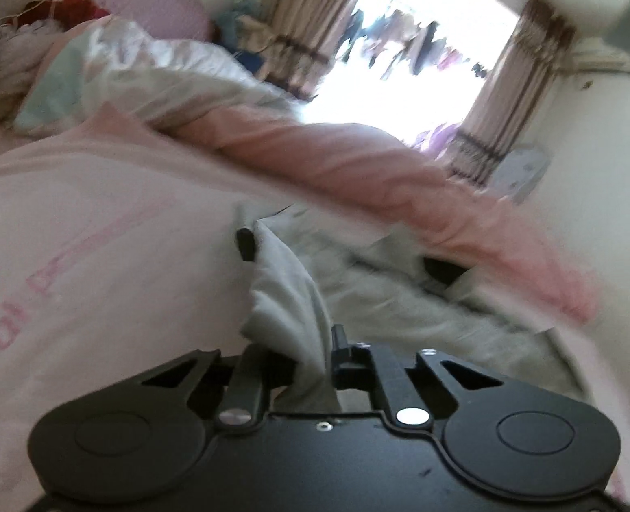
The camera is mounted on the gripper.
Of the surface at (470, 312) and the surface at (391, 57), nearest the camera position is the surface at (470, 312).
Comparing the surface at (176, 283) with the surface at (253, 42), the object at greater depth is the surface at (253, 42).
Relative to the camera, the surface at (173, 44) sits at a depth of 90.6 centimetres.
